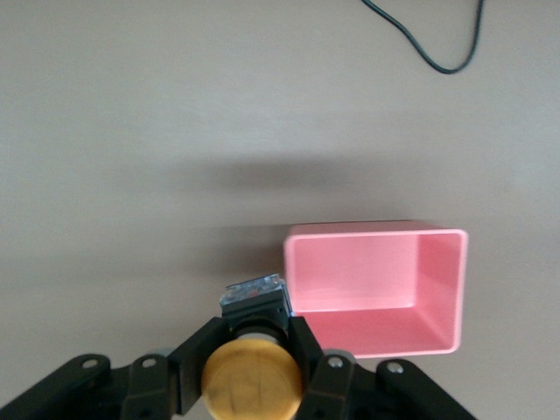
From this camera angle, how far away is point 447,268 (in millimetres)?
291

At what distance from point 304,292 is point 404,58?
0.799 ft

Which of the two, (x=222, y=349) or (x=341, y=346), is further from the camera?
(x=341, y=346)

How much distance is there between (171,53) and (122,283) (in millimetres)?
223

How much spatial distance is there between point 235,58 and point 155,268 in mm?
213

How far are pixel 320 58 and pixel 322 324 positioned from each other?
25.0 centimetres

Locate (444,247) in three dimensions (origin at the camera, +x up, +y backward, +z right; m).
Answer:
(-0.031, -0.293, 0.142)

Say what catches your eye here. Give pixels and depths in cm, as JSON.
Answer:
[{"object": "yellow button", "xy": [252, 381], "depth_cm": 12.5}, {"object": "pink box", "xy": [376, 283], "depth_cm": 34.5}]

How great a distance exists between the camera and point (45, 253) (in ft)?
1.065

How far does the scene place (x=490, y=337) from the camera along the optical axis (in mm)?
365

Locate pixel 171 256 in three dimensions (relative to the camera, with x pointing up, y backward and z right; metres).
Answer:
(-0.045, -0.331, -0.109)

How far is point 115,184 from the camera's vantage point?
12.48 inches

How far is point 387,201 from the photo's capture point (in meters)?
0.333

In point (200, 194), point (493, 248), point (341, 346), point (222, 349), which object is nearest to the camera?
point (222, 349)

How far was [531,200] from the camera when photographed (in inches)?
13.39

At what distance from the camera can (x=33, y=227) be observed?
0.320 m

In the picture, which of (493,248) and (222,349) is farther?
(493,248)

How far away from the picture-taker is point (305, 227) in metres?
0.305
